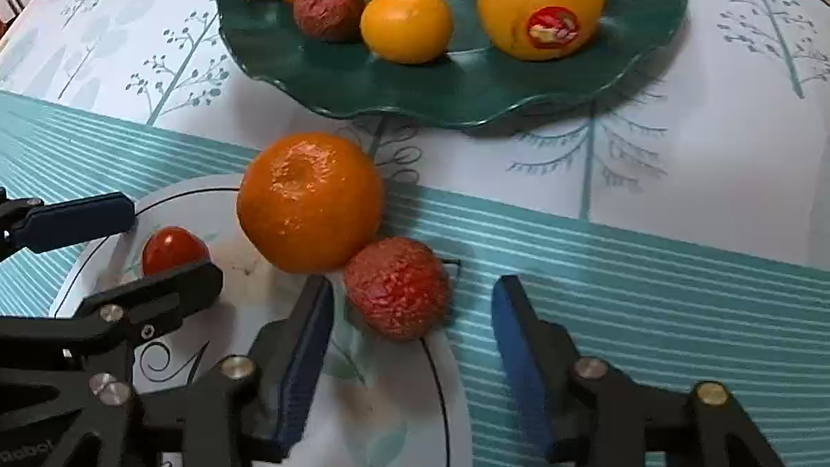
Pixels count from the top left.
To grasp the red lychee, what opening width is needed?
Approximately 2.7 centimeters
How far is it from the red lychee seen at (398, 288) over to the dark green plate seen at (641, 1)?
Approximately 15.6 centimeters
Could you estimate how far the dark green plate is from the camera?
Approximately 15.7 centimeters
Depth of the cherry tomato from the viewer?
Approximately 12.9 centimeters
